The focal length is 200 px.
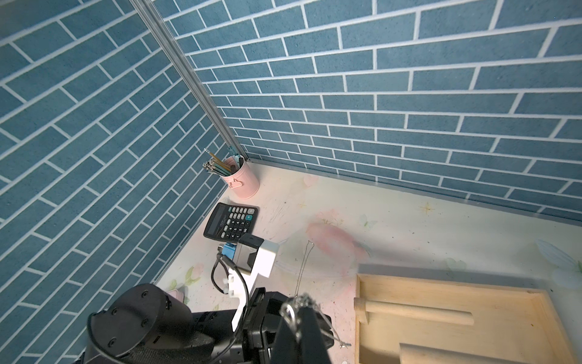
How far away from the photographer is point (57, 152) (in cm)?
45.1

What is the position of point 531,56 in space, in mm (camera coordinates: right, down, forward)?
(330, -172, 284)

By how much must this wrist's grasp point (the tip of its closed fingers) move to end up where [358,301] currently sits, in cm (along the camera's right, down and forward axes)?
(9.8, 11.0, 21.6)

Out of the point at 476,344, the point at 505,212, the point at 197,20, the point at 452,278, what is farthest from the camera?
the point at 197,20

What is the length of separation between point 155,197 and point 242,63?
461 mm

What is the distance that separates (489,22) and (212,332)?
51.4 cm

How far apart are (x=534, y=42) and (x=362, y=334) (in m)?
0.509

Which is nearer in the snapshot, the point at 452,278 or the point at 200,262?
the point at 452,278

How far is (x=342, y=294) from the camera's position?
1.515ft

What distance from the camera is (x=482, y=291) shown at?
1.238 ft

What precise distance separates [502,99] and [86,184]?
0.877m

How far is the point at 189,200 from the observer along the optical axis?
74.3cm

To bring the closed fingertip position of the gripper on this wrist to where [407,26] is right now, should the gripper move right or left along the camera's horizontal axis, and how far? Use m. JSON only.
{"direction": "right", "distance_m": 0.179}

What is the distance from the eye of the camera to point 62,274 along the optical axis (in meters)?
0.499

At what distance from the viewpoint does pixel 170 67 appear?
0.602m

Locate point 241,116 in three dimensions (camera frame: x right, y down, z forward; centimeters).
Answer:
(-17.7, -23.1, 69.7)

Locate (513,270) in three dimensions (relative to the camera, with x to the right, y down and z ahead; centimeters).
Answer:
(43.0, 14.9, 39.8)

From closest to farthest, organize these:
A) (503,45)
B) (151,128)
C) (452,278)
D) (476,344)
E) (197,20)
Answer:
(503,45) < (476,344) < (452,278) < (197,20) < (151,128)

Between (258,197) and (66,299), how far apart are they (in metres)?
0.547

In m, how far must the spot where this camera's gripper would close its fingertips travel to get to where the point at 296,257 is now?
0.467

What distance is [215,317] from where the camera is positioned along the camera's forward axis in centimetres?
24.6

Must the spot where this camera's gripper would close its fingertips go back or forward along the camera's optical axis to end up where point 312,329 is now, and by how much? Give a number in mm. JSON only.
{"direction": "back", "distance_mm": 22}

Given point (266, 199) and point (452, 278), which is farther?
point (266, 199)

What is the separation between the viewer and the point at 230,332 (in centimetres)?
23.2

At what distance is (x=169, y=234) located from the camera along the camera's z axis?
27.82 inches

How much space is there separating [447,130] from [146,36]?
76.2 cm
